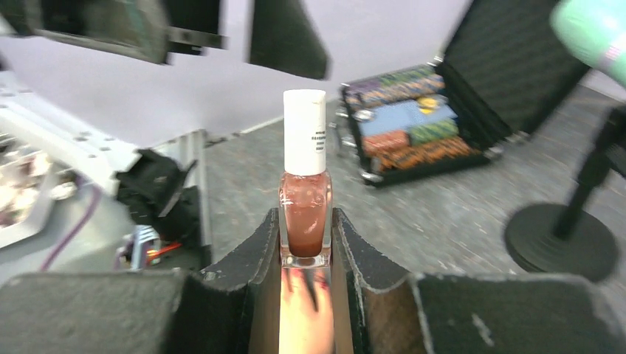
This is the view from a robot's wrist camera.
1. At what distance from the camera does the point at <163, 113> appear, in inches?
roughly 28 in
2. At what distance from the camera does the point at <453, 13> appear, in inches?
roughly 30 in
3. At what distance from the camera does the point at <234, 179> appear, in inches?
roughly 24 in
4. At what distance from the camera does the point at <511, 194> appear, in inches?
roughly 17 in
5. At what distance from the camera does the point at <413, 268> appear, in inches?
roughly 16 in
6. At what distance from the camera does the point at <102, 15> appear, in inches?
roughly 5 in
